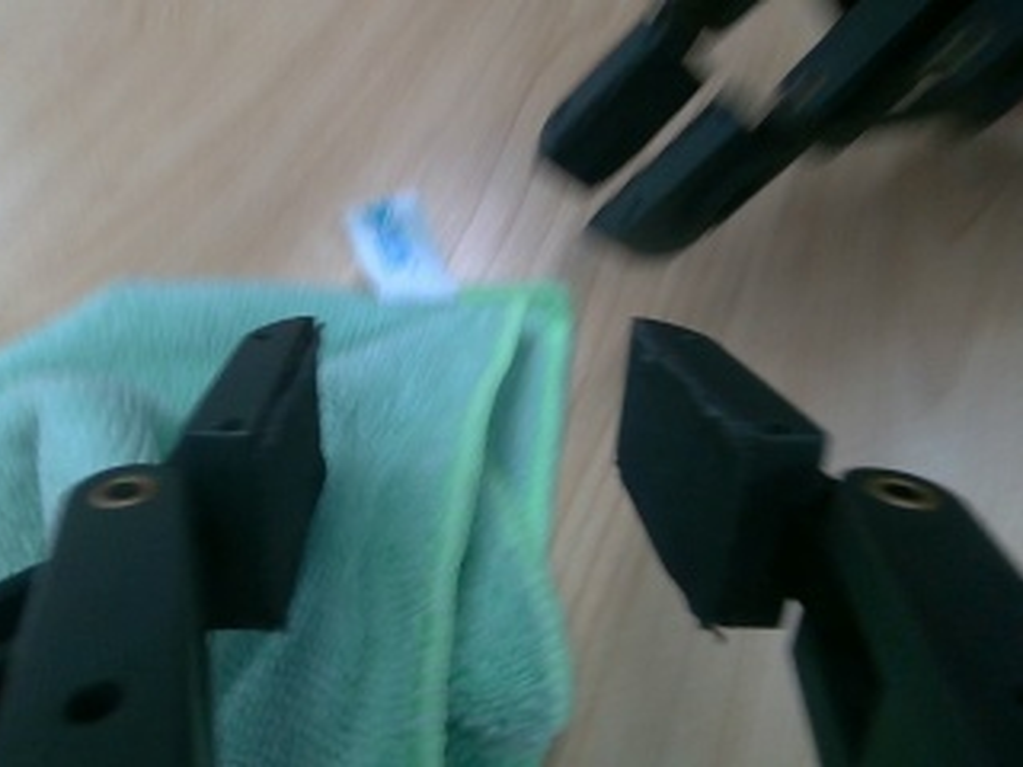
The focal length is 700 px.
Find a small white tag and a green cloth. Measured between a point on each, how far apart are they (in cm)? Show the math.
Small white tag: at (398, 254), depth ≈ 19.7 cm
Green cloth: at (410, 675), depth ≈ 12.8 cm
Offset across the image ≈ 9.1 cm
Depth offset = 19.7 - 12.8 = 6.9 cm
Total distance = √(offset across the image² + depth offset²) = √(9.1² + 6.9²) = 11.4 cm
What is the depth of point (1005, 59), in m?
0.110
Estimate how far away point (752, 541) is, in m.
0.079
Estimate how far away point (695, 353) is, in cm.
9.7
